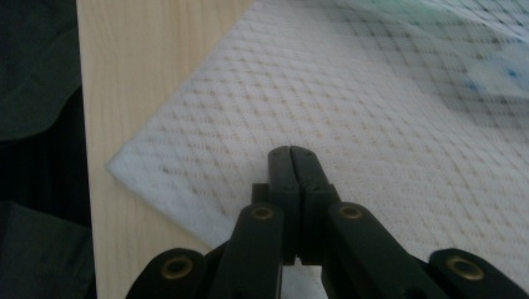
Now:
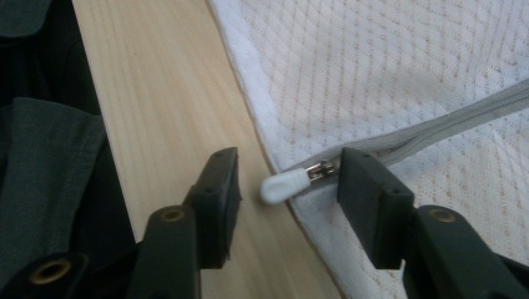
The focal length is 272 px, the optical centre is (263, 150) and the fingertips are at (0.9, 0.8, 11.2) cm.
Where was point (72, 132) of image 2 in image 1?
[67, 253]
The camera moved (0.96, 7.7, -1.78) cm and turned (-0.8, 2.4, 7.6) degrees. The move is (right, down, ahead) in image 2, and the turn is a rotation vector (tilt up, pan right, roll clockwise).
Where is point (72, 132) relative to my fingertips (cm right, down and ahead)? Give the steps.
Match in image 1: (67, 253)
Lens distortion: small
With the camera's turn undone = (67, 253) rotated by (0.8, -2.4, -7.6) degrees = (66, 278)
Disparity in y = 278 − 132 = 146 px
Pixels from centre = 278 − 150 = 128 px
Depth = (focal length × move down − pixels from centre × move ahead) / disparity = (272 × 7.7 − 128 × (-1.78)) / 146 = (2094.4 − (-227.84)) / 146 = 2322.24 / 146 = 15.9 cm
Right of the camera = (x − centre x) × depth / focal length = (72 − 263) × 15.9 / 272 = -11.2 cm
Down from the camera = (y − centre y) × depth / focal length = (132 − 150) × 15.9 / 272 = -1.1 cm
From the fingertips = (right, down, depth) − fingertips = (-11.2, -1.1, 15.9) − (0.9, 0.8, 11.2) = (-12.1, -1.9, 4.7) cm
Between the fingers? no
